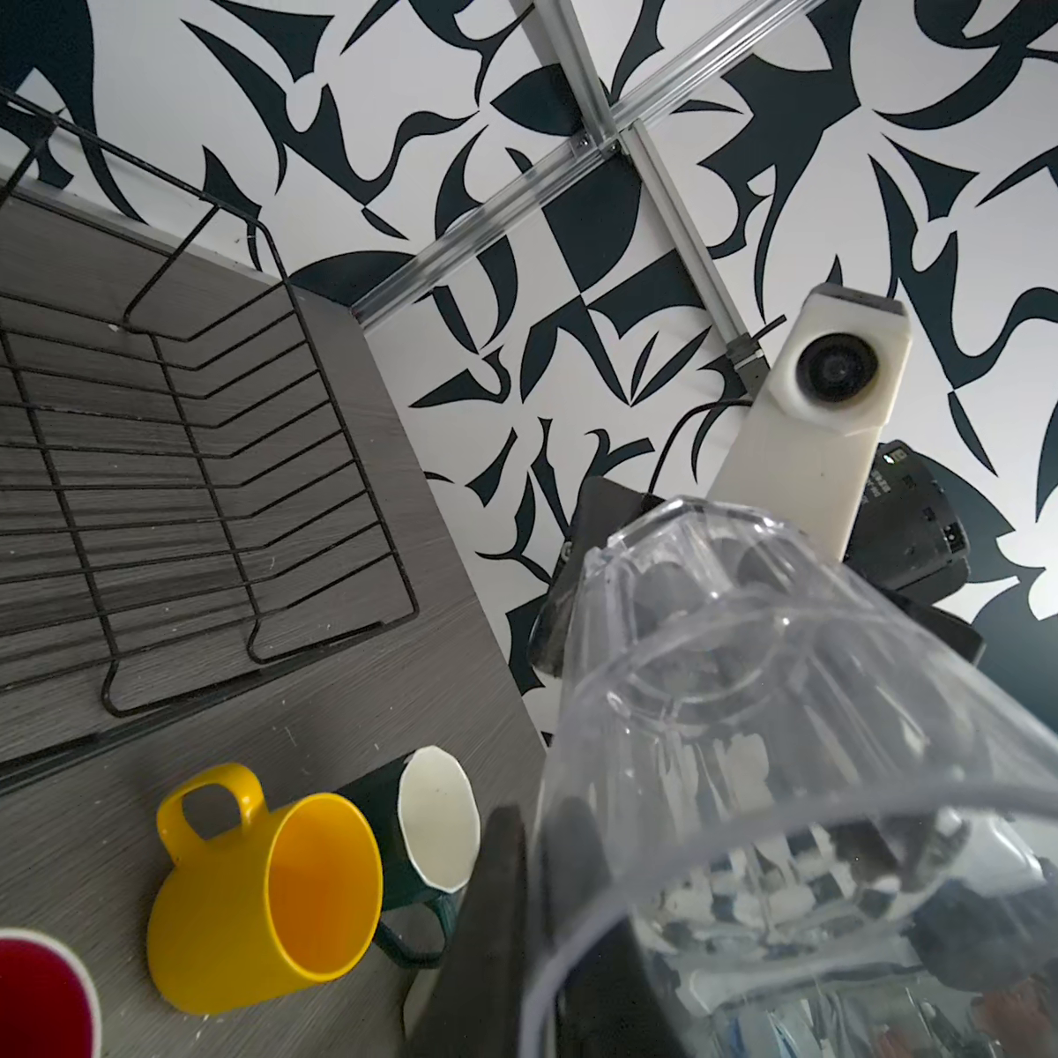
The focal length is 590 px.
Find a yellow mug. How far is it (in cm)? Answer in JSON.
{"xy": [264, 916], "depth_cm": 27.6}
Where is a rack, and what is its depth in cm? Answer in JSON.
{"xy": [23, 509], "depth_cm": 34.7}
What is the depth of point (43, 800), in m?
0.300
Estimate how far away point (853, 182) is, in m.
0.708
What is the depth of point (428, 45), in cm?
56.3
